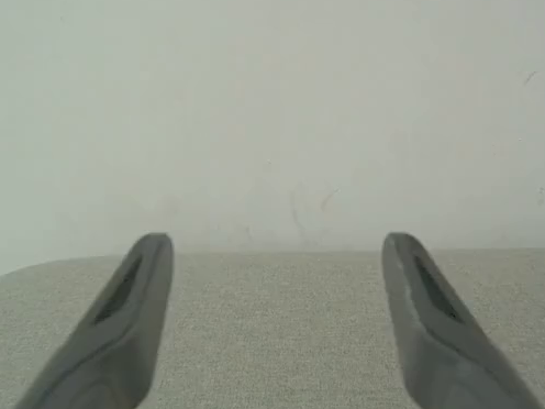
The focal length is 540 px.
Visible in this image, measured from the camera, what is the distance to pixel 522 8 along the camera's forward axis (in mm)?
477

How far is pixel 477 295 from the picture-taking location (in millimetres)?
383

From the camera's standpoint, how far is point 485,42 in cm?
49.5

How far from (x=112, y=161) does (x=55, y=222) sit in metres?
0.120

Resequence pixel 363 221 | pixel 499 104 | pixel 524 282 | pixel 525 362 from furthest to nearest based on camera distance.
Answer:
pixel 363 221 → pixel 499 104 → pixel 524 282 → pixel 525 362

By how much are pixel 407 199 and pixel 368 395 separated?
317mm

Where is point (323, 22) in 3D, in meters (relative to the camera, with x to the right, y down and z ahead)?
(0.048, -0.173, 0.503)

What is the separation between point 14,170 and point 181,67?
24.1 cm

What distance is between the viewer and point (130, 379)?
0.273 ft

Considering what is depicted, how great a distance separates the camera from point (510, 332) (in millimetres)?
339

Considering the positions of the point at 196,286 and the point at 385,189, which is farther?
the point at 385,189

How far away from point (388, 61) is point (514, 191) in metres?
0.202

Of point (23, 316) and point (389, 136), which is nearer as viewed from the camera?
point (23, 316)

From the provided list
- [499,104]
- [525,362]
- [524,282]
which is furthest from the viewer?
[499,104]

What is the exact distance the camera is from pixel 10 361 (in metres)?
0.388

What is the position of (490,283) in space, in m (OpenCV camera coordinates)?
(0.161, 0.058, 0.395)

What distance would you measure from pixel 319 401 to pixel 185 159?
350mm

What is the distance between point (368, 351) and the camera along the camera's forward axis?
1.127ft

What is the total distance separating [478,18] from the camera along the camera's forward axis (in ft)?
1.591

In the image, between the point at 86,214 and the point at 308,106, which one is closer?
the point at 308,106

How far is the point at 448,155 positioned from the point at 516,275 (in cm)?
19.0

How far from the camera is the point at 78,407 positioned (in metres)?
0.071

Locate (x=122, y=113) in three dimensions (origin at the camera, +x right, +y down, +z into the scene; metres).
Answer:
(-0.159, -0.096, 0.575)
